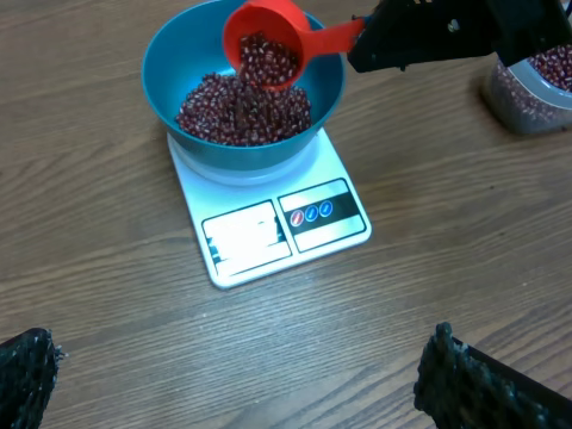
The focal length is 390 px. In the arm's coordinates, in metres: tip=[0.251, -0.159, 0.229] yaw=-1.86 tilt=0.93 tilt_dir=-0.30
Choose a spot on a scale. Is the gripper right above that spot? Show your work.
Scale: at (267, 227)
Where the gripper would land: (236, 393)
Offset right in the image ≈ 0.024 m
Offset up in the image ≈ 0.136 m
Image right, in the arm's axes = (cos(yaw), sin(yaw)) = (cos(-1.86), sin(-1.86)) = (-0.285, -0.958)
Image up, in the arm's axes = (-sin(yaw), cos(yaw)) = (0.958, -0.285)
Move = offset right × image right + offset up × image up = 0.024 × (-0.285, -0.958) + 0.136 × (0.958, -0.285) = (0.123, -0.062) m
Target = tip + move = (0.251, -0.159) + (0.123, -0.062) = (0.374, -0.221) m
Length of the move = √(0.123² + (-0.062)²) = 0.138 m
Lined up (within 0.02 m)? 0.138 ≥ 0.02, so no
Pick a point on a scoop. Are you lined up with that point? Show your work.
Scoop: at (267, 42)
Where the gripper would land: (236, 393)
Offset right in the image ≈ 0.017 m
Offset up in the image ≈ 0.224 m
Image right, in the arm's axes = (cos(yaw), sin(yaw)) = (cos(-1.86), sin(-1.86)) = (-0.285, -0.958)
Image up, in the arm's axes = (-sin(yaw), cos(yaw)) = (0.958, -0.285)
Move = offset right × image right + offset up × image up = 0.017 × (-0.285, -0.958) + 0.224 × (0.958, -0.285) = (0.210, -0.080) m
Target = tip + move = (0.251, -0.159) + (0.210, -0.080) = (0.461, -0.239) m
Length of the move = √(0.210² + (-0.080)²) = 0.225 m
Lined up (within 0.02 m)? 0.225 ≥ 0.02, so no
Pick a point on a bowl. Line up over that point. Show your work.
Bowl: at (155, 85)
Where the gripper would land: (236, 393)
Offset right in the image ≈ -0.076 m
Offset up in the image ≈ 0.236 m
Image right, in the arm's axes = (cos(yaw), sin(yaw)) = (cos(-1.86), sin(-1.86)) = (-0.285, -0.958)
Image up, in the arm's axes = (-sin(yaw), cos(yaw)) = (0.958, -0.285)
Move = offset right × image right + offset up × image up = -0.076 × (-0.285, -0.958) + 0.236 × (0.958, -0.285) = (0.248, 0.006) m
Target = tip + move = (0.251, -0.159) + (0.248, 0.006) = (0.499, -0.153) m
Length of the move = √(0.248² + 0.006²) = 0.248 m
Lined up already (within 0.02 m)? 0.248 ≥ 0.02, so no
